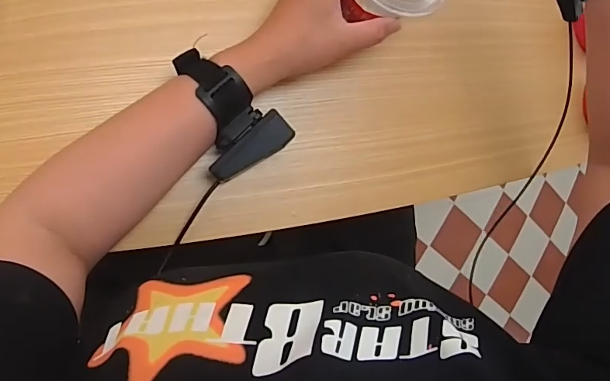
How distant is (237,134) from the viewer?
367mm

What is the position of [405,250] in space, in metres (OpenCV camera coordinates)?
(0.136, 0.082, 0.635)

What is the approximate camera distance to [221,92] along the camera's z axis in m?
0.342

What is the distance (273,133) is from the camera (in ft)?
1.235

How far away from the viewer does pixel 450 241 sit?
1.355 metres

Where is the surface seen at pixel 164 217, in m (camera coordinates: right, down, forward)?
(-0.116, 0.024, 0.388)

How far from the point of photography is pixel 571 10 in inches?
13.79

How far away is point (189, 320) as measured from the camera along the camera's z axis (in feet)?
0.840

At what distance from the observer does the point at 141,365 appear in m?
0.221

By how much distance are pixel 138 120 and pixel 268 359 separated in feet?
0.609

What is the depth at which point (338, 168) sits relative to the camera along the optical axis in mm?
429

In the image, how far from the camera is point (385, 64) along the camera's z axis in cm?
46.6

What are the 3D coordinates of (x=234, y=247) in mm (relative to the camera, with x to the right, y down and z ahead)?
(-77, 63, 521)
